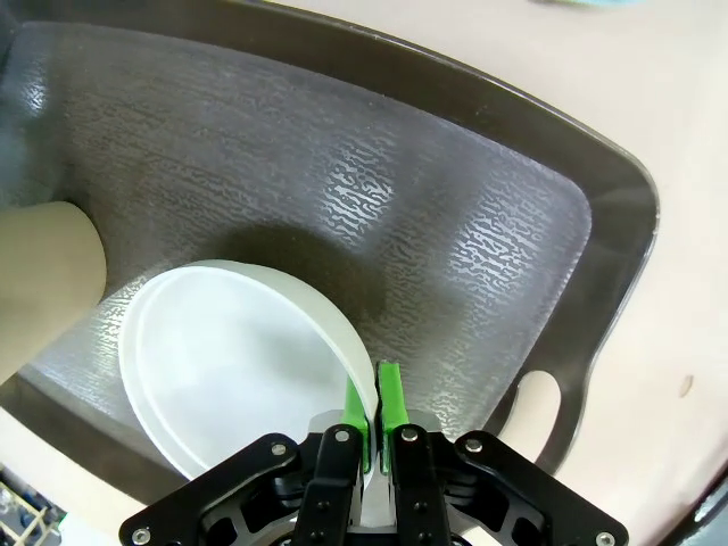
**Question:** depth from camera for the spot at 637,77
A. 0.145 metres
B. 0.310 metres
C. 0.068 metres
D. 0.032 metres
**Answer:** A

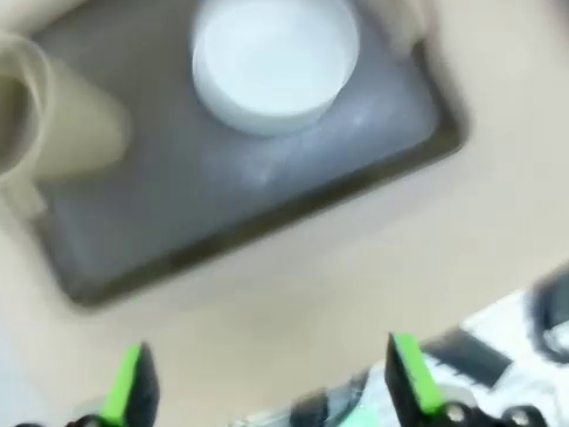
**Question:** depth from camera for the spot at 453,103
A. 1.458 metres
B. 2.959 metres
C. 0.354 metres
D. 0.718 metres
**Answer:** C

